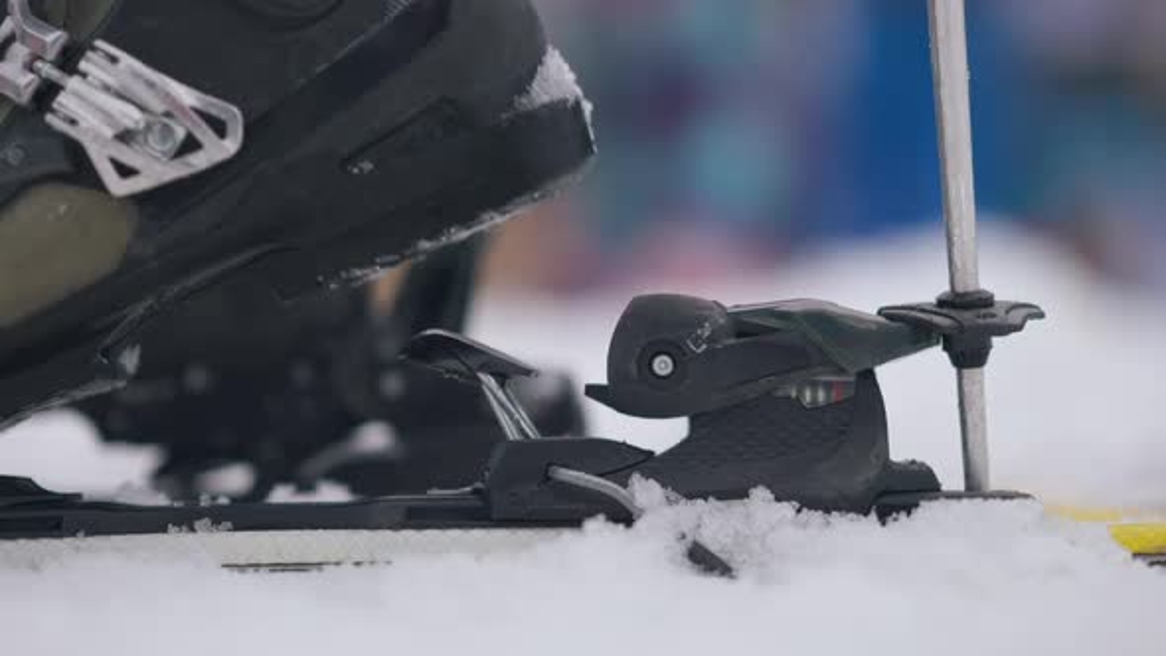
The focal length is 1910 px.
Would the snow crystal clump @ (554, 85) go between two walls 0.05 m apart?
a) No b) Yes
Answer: b
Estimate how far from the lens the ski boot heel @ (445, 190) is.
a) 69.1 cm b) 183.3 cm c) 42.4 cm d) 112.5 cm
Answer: a
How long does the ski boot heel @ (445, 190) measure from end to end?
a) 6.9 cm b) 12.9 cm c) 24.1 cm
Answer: b
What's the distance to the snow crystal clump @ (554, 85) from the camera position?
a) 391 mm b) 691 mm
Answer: b
